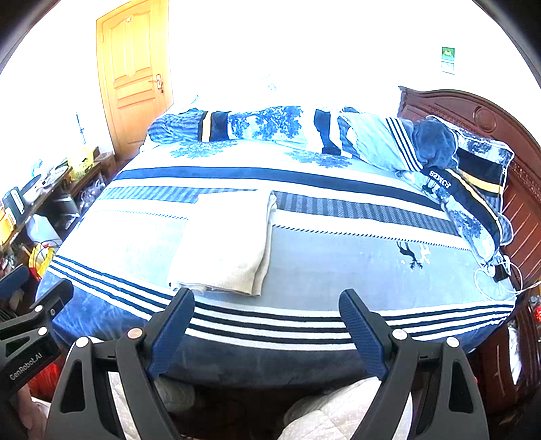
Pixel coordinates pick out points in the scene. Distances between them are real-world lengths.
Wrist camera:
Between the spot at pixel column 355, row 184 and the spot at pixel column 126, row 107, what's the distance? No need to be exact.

248 centimetres

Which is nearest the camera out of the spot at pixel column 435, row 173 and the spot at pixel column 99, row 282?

the spot at pixel column 99, row 282

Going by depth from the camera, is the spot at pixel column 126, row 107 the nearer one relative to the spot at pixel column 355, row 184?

no

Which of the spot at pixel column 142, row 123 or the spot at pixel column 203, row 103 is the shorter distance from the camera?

the spot at pixel column 203, row 103

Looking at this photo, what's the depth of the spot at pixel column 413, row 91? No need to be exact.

125 centimetres

